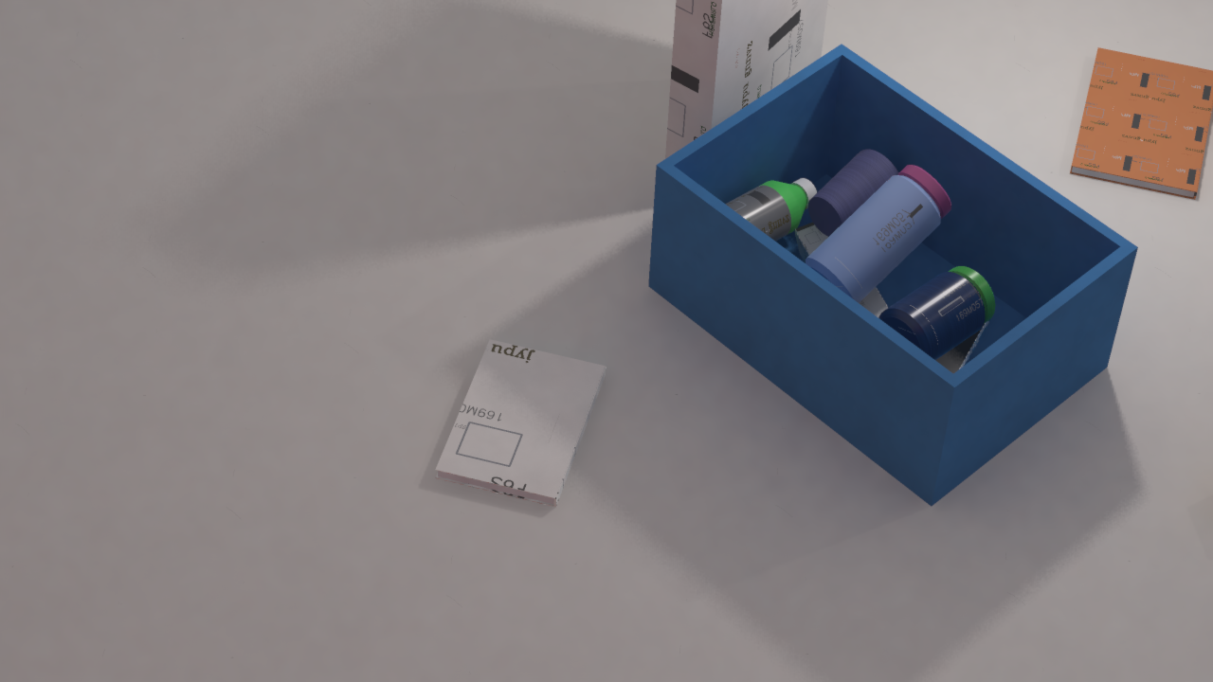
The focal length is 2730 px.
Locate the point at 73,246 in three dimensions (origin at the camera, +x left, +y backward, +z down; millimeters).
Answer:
(536, -2748, -95)

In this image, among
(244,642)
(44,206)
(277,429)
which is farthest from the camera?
(44,206)

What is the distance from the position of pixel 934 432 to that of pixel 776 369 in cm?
20.7

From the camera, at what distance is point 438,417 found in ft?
8.58

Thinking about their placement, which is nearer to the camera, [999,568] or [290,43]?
[999,568]

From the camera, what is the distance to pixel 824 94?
108.14 inches

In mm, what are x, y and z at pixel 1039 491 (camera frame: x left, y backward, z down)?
(-408, -2578, 142)

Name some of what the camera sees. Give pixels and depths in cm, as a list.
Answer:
- jar [881,232]: 259.6 cm

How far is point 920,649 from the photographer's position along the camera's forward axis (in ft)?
8.04

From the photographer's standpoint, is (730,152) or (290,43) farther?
(290,43)

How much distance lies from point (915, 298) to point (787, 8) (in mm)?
387

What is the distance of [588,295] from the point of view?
2727mm

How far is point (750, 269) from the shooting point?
258.4 centimetres

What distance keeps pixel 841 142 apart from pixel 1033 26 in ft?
1.15

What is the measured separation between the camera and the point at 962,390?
2.45m

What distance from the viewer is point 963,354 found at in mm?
2675

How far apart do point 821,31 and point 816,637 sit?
28.36 inches

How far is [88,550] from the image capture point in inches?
98.16
